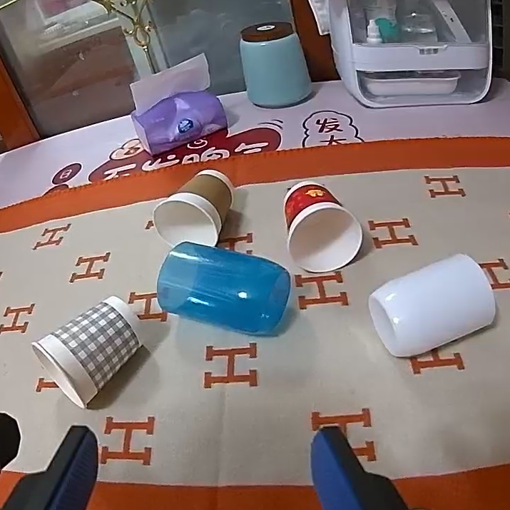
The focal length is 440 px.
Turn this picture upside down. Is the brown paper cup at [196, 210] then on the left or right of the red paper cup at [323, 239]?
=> right
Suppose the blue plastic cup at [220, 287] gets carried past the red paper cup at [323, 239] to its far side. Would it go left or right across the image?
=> right
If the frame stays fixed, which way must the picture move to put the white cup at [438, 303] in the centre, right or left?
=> left
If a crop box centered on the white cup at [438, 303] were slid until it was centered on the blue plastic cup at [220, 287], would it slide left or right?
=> left
